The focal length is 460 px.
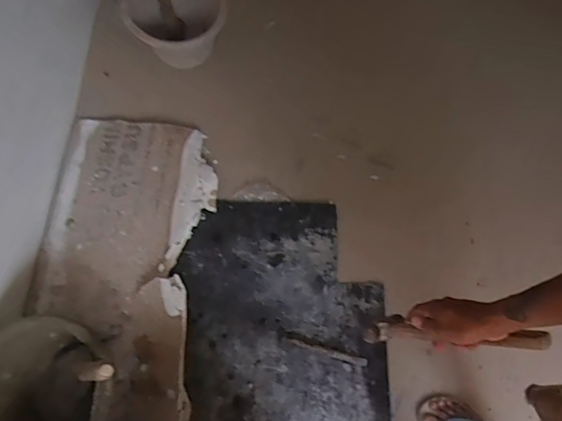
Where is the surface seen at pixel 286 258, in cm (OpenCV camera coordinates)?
(1.5, 11.5, 110.3)

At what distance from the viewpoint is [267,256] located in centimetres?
110.7

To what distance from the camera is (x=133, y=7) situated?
47.96 inches

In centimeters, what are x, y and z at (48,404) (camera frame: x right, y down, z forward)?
(-45.2, 38.1, 93.0)

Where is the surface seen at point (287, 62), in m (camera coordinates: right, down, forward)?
(0.019, -0.401, 1.247)

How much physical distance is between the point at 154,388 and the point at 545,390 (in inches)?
28.37

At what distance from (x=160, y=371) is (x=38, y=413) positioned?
0.227 metres

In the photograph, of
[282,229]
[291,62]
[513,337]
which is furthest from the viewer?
[291,62]

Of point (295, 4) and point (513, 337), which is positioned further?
point (295, 4)

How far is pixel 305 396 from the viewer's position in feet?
3.259

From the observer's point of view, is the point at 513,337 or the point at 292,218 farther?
the point at 292,218

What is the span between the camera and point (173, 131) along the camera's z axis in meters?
1.183

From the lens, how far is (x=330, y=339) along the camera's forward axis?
3.399 feet

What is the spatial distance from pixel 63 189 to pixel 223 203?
374mm

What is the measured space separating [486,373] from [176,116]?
3.350ft

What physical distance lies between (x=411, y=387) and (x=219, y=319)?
17.86 inches

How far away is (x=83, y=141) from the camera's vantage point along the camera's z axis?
1174 mm

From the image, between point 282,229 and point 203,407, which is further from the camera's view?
point 282,229

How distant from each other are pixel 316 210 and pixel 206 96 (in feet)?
1.482

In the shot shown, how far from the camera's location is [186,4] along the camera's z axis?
4.003ft

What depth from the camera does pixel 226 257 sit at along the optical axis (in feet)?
3.627

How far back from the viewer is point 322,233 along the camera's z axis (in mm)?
1123

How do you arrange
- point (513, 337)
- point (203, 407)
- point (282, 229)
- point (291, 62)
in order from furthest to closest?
point (291, 62) → point (282, 229) → point (203, 407) → point (513, 337)
